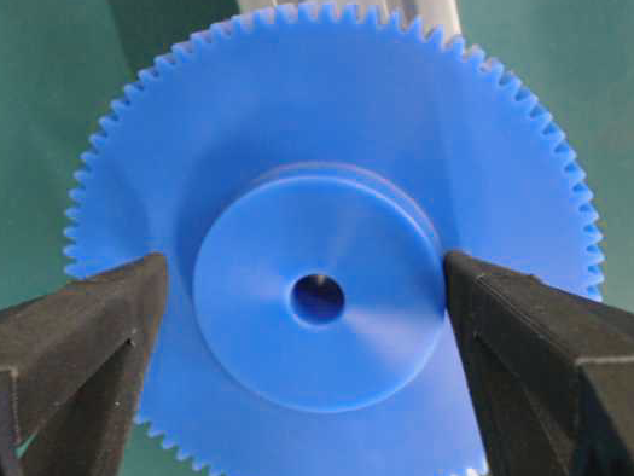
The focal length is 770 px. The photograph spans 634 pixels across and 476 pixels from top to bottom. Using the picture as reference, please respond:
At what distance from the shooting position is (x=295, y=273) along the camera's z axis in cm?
15.0

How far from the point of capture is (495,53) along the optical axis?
9.04 inches

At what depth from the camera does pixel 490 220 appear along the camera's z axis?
159 mm

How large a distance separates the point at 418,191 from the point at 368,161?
0.47 inches

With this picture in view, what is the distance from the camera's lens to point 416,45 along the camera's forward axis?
149 mm

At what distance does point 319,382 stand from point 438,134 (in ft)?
0.182

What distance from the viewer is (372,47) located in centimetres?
14.8

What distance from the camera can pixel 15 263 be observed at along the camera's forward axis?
0.886 ft

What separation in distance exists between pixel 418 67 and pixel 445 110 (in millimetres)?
10

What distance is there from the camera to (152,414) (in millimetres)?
172

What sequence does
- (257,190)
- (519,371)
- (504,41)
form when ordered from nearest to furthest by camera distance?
(519,371) → (257,190) → (504,41)

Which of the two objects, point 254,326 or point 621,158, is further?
point 621,158

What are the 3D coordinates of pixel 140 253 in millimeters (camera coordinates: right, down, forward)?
(-37, 3, 161)

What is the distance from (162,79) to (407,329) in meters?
0.069

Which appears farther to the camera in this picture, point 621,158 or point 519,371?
point 621,158

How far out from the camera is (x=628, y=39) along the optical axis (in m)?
0.225

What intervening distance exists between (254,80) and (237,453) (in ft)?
0.269

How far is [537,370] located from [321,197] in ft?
0.180

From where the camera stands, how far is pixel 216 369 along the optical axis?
0.163 meters

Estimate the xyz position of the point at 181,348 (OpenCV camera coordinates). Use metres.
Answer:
(-0.029, 0.023, 0.163)

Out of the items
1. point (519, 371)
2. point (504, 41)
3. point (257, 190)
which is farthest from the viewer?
point (504, 41)

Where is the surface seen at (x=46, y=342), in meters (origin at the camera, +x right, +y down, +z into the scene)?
(-0.038, 0.015, 0.108)

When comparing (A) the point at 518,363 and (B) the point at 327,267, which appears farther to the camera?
(B) the point at 327,267
